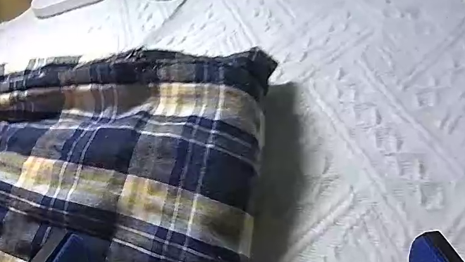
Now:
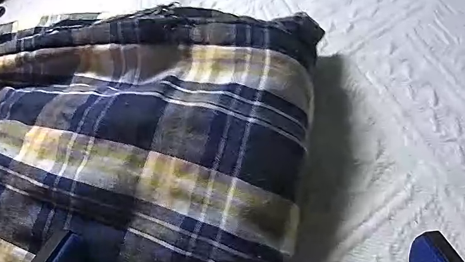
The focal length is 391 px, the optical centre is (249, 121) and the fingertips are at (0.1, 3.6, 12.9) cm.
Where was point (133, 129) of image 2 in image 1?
[113, 156]
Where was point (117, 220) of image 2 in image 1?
[103, 232]
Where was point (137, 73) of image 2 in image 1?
[115, 109]
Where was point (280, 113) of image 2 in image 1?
[233, 139]
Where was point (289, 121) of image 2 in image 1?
[241, 145]
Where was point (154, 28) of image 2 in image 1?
[126, 70]
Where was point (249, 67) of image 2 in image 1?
[207, 101]
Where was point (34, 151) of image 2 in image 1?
[31, 178]
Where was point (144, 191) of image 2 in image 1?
[123, 208]
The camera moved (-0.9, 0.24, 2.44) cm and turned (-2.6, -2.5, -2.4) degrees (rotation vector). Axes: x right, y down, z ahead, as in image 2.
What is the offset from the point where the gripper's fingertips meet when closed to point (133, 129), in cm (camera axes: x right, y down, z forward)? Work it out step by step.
Match in image 1: (113, 156)
Lens distortion: small
Without the rotation = (113, 156) rotated by (2.6, 2.5, 2.4) degrees = (131, 133)
Shift in y = 133 − 129 = 4 px, too small to triangulate
Estimated depth ≈ 11.8 cm
Right of the camera = (x − centre x) × depth ÷ focal length = (133 − 249) × 11.8 ÷ 391 = -3.5 cm
Down from the camera = (y − centre y) × depth ÷ focal length = (129 − 121) × 11.8 ÷ 391 = 0.2 cm
Offset = (right, down, depth) − fingertips = (-3.5, 0.2, 11.8) − (0.1, 3.6, 12.9) = (-3.6, -3.4, -1.1) cm
Between the fingers? no
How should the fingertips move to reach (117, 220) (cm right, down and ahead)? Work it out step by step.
Match in image 1: (103, 232)
Lens distortion: too large to triangulate
Estimated depth ≈ 11.0 cm
Right of the camera ≈ -3.9 cm
Down from the camera ≈ 3.0 cm
Offset = (right, down, depth) − fingertips = (-3.9, 3.0, 11.0) − (0.1, 3.6, 12.9) = (-4.0, -0.6, -1.9) cm
Between the fingers? maybe
